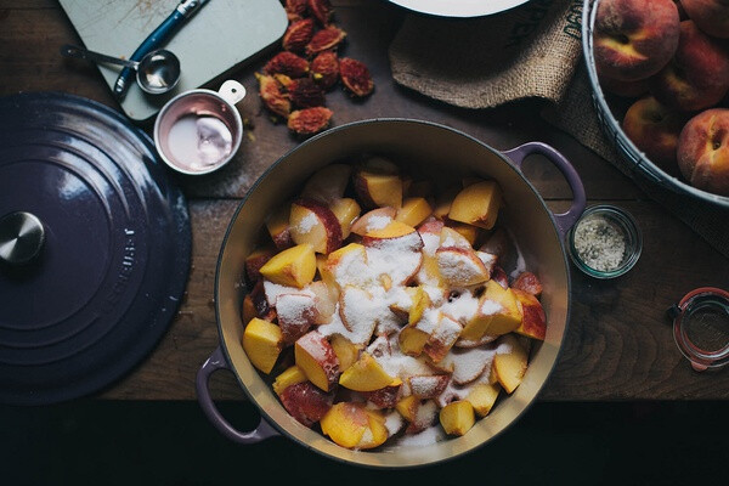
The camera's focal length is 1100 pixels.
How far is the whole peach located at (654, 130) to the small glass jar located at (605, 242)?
4.6 inches.
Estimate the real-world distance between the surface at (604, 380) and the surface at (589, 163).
7.4 inches.
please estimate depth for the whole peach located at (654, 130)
34.6 inches.
